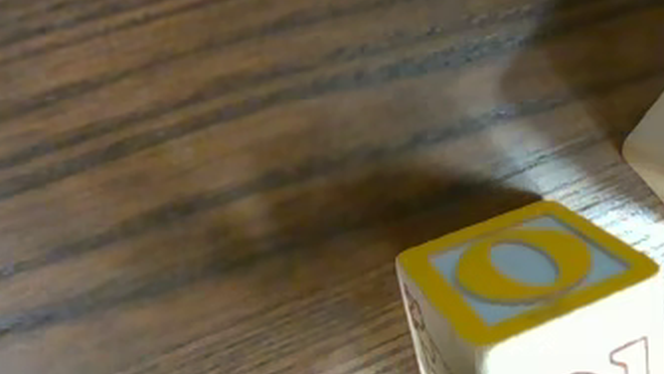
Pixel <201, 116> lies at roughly 3.5 inches from the camera.
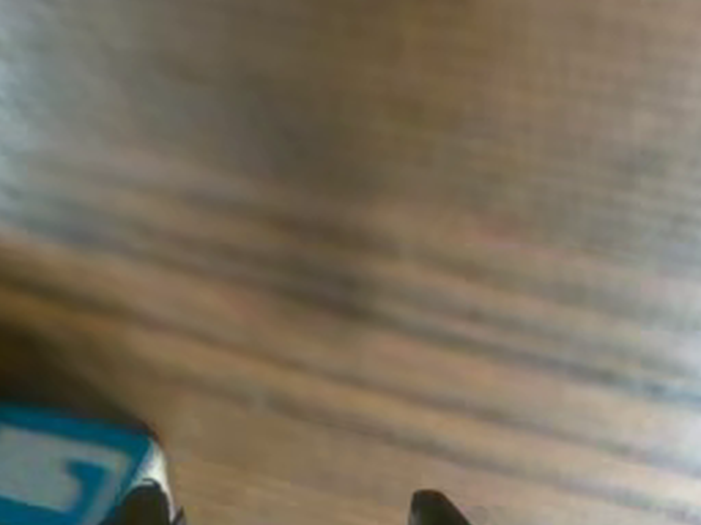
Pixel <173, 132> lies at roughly 3.8 inches from the camera.
